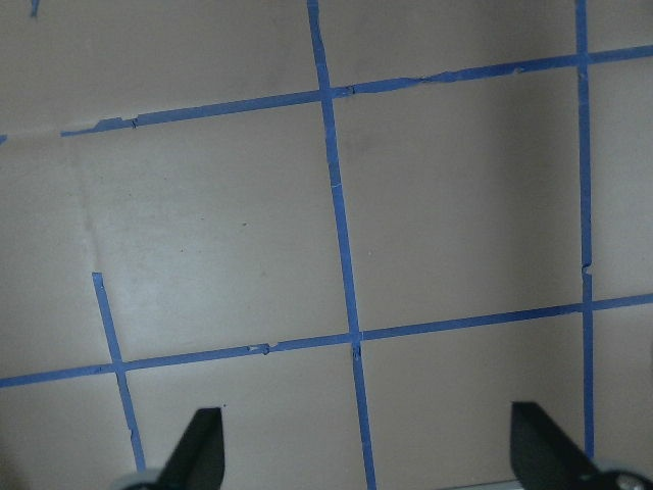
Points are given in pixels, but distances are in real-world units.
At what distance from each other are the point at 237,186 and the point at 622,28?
0.384m

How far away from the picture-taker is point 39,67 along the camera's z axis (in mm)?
432

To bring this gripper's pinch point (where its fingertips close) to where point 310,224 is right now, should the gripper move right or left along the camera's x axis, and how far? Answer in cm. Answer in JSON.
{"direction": "left", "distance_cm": 2.9}

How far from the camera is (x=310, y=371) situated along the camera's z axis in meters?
0.494

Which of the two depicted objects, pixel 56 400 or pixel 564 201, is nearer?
pixel 564 201

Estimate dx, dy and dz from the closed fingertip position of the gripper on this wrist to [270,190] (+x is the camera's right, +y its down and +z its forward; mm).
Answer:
(-67, -110, 296)

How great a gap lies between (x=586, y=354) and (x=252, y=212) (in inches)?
14.67

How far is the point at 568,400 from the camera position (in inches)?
19.79

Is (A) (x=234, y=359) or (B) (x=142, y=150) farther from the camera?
(A) (x=234, y=359)

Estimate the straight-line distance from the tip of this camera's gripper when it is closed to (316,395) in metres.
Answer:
0.355

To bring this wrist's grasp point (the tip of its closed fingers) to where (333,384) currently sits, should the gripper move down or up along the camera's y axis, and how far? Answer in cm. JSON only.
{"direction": "down", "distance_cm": 8.8}

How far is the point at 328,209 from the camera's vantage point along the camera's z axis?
1.511 ft

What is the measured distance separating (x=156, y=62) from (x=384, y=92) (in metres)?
0.210

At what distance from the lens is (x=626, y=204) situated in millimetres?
461

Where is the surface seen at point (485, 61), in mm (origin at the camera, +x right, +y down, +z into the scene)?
(143, -168, 434)

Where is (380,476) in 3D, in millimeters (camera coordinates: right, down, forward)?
(56, 253, 520)

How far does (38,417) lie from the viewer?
1.646ft

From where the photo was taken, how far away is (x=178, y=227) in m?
0.463

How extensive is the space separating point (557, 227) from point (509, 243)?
0.160 ft

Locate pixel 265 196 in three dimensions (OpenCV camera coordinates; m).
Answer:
(-0.061, -0.047, 0.457)

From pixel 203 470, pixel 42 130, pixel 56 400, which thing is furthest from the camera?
pixel 56 400

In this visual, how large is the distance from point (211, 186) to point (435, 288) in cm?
24.2

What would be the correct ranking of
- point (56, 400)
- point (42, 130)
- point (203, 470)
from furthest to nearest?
point (56, 400)
point (42, 130)
point (203, 470)

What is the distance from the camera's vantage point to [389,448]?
1.682 ft

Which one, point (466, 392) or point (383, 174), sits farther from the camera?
point (466, 392)

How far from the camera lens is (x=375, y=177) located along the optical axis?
0.455 m

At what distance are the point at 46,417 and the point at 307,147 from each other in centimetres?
39.6
